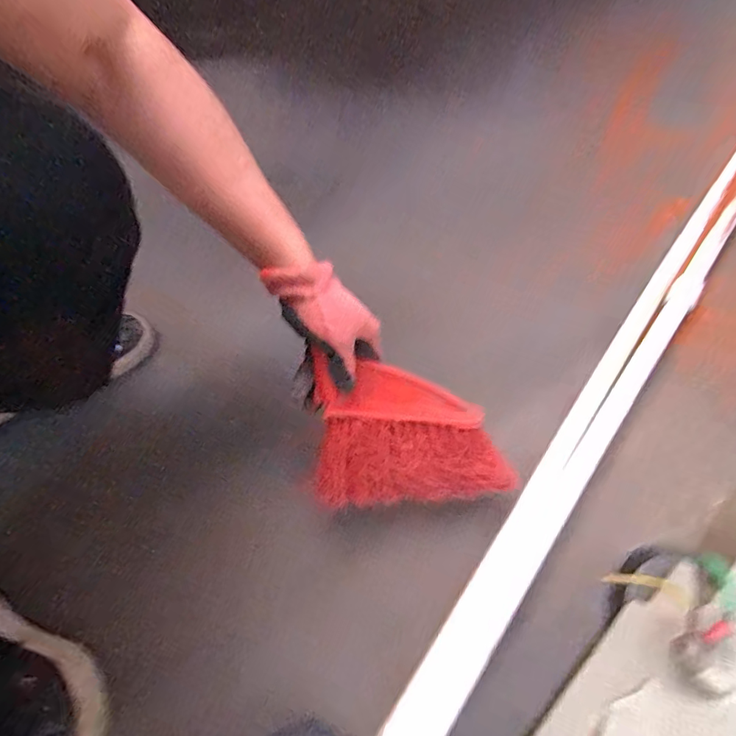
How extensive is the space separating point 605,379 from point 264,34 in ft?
3.22

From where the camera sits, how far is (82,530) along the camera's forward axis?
53.8 centimetres

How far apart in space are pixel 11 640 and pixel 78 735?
0.380 feet

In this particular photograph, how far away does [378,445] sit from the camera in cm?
41.9

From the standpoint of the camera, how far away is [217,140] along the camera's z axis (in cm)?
34.1

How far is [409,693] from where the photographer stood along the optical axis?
45.0 cm

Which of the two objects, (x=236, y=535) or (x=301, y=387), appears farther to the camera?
(x=236, y=535)

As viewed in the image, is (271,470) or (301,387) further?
(271,470)

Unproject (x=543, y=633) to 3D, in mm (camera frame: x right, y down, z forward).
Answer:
(204, 309, 505)

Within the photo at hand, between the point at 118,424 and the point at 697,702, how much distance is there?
2.190 ft

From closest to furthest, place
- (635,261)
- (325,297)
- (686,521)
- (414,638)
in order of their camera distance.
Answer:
(325,297) → (414,638) → (686,521) → (635,261)

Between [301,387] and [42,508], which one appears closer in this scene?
[301,387]

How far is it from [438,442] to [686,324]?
422 millimetres

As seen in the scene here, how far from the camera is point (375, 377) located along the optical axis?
0.41 metres

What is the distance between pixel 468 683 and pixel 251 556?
0.931 ft

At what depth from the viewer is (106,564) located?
0.53m

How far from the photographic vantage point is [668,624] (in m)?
0.39

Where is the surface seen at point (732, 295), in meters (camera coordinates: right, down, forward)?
(0.489, -0.098, 0.585)

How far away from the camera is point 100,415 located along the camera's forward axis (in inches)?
23.11

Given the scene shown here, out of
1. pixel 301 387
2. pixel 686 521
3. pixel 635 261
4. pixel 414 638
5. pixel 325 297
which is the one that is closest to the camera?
pixel 325 297

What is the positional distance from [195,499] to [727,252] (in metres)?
0.80

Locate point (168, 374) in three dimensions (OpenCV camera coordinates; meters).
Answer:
(-0.276, 0.009, 0.602)

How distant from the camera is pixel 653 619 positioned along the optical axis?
399mm
